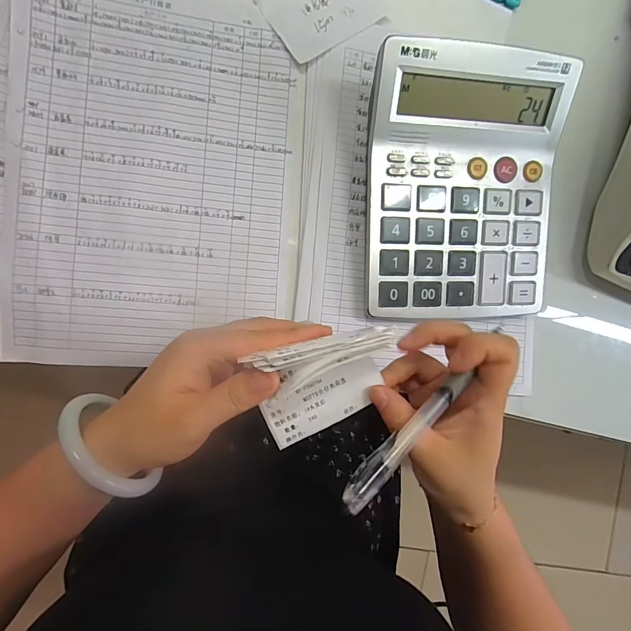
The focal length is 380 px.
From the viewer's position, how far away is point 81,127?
285 millimetres

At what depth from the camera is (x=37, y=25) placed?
0.276m

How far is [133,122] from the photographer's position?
29.0 centimetres

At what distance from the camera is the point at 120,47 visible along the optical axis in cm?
28.9

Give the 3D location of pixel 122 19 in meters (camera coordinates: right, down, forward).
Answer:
(-0.147, -0.226, 0.288)

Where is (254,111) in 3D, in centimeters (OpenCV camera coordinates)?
(-5.0, -16.6, 30.7)

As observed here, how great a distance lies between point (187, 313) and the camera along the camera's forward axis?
0.973 ft

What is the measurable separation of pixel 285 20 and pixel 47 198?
23.4 cm

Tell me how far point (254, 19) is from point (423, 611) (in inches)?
17.91

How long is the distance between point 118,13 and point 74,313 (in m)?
0.231

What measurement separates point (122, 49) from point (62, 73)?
0.157 ft

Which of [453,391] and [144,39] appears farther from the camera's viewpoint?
[144,39]

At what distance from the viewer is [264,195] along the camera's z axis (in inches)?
12.16

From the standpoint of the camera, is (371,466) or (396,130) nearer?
(371,466)

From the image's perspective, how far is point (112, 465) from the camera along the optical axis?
0.198 m

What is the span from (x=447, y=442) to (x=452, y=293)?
14.3 cm

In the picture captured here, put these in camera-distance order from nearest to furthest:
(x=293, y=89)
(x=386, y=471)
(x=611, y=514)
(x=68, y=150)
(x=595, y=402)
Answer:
(x=386, y=471) → (x=68, y=150) → (x=293, y=89) → (x=595, y=402) → (x=611, y=514)

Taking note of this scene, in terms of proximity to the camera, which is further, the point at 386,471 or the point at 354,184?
the point at 354,184

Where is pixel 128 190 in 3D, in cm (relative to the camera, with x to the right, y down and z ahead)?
(-14.3, -9.6, 28.9)

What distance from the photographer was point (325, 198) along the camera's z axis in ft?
1.025

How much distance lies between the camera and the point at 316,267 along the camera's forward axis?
12.26 inches

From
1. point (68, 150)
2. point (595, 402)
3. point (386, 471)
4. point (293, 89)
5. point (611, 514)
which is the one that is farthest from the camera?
point (611, 514)

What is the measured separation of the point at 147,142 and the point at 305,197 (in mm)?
129
